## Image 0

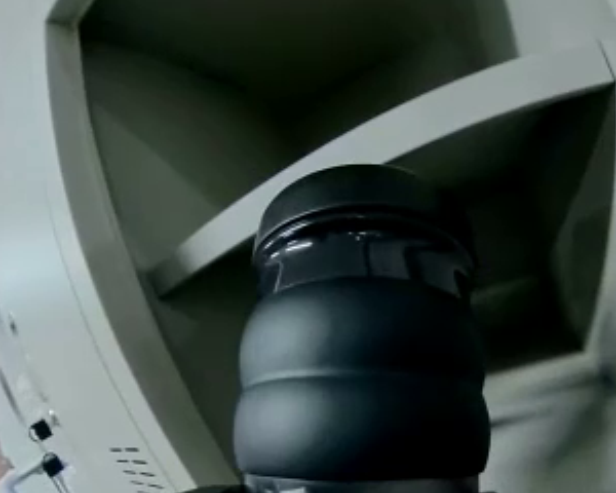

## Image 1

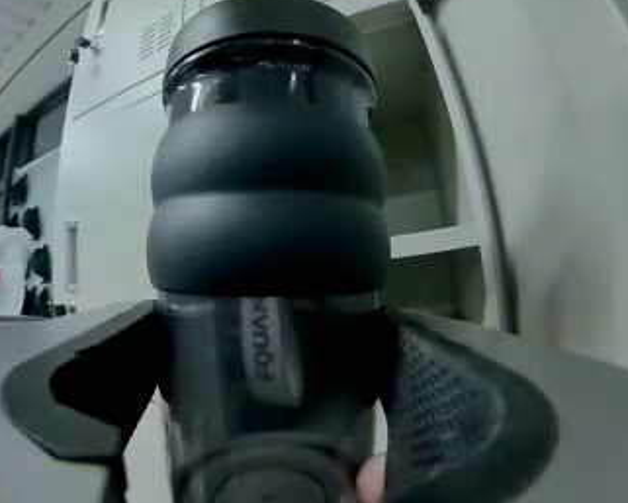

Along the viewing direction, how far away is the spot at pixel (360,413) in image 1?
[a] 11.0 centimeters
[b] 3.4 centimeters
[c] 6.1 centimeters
[a] 11.0 centimeters
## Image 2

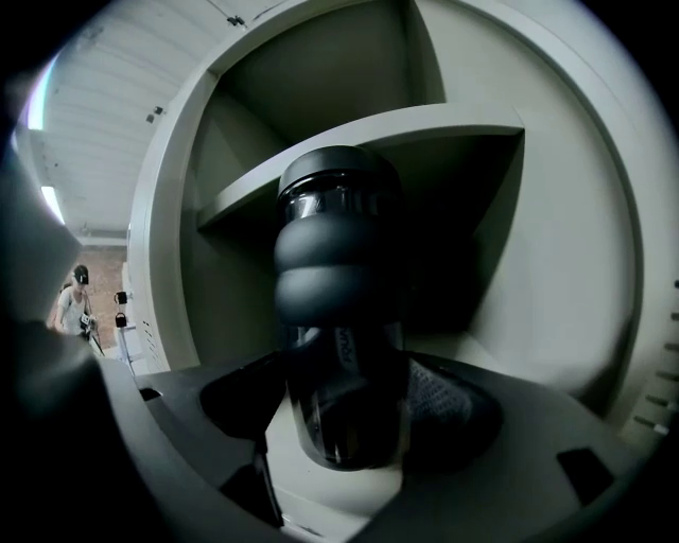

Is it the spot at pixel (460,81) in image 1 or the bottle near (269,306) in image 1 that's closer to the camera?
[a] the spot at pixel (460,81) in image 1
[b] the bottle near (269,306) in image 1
[b] the bottle near (269,306) in image 1
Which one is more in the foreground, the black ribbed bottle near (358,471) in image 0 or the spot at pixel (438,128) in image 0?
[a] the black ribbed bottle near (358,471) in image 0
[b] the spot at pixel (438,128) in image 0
[a] the black ribbed bottle near (358,471) in image 0
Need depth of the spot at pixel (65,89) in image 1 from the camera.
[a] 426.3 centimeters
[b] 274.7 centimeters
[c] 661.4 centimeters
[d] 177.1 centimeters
[d] 177.1 centimeters
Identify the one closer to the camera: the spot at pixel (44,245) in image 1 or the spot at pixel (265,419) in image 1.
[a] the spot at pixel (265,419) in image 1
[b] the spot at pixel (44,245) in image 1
[a] the spot at pixel (265,419) in image 1
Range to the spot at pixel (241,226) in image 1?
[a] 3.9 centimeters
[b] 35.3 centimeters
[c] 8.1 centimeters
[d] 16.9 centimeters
[c] 8.1 centimeters
